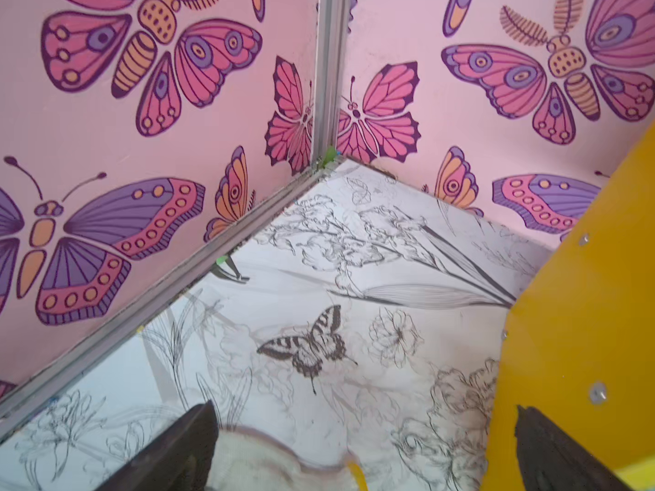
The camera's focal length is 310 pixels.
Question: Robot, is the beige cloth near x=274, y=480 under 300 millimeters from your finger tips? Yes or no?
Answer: Yes.

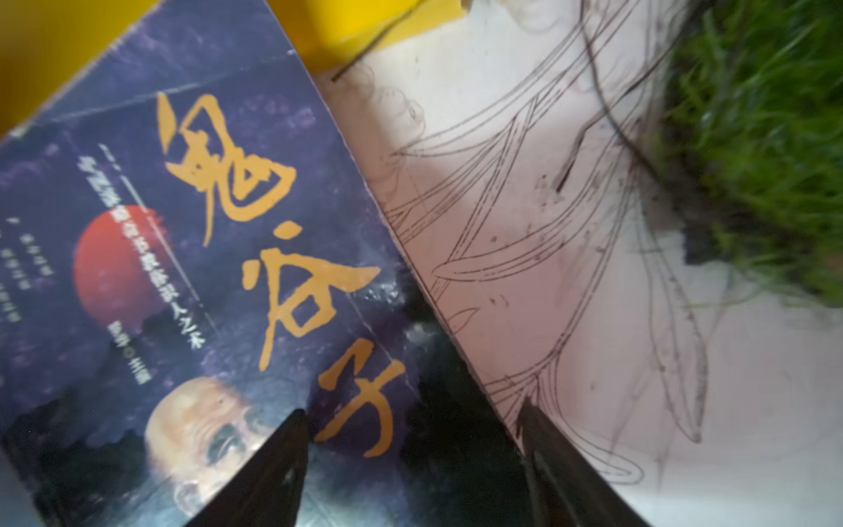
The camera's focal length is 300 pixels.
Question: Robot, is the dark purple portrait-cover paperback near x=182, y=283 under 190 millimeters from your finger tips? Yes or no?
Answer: Yes.

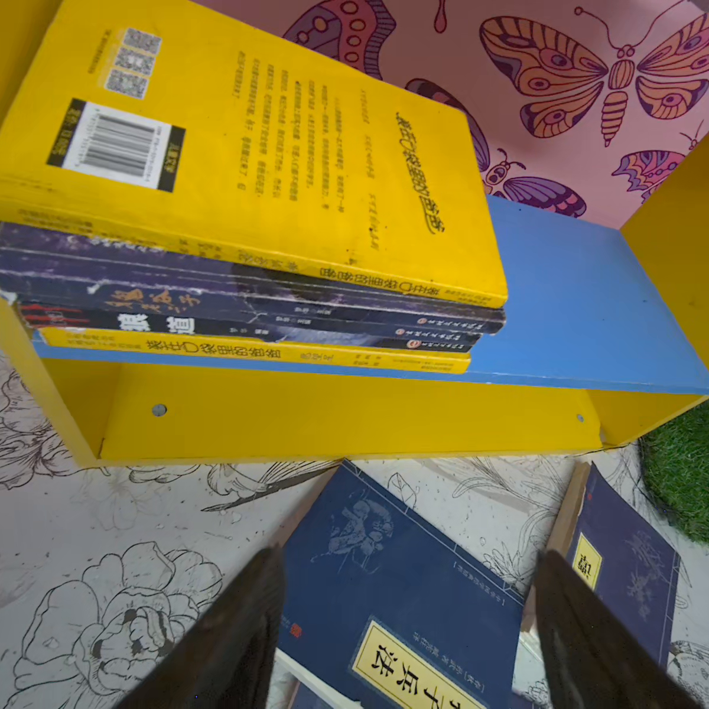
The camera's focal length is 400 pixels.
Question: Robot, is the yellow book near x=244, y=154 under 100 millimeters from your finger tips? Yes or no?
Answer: No.

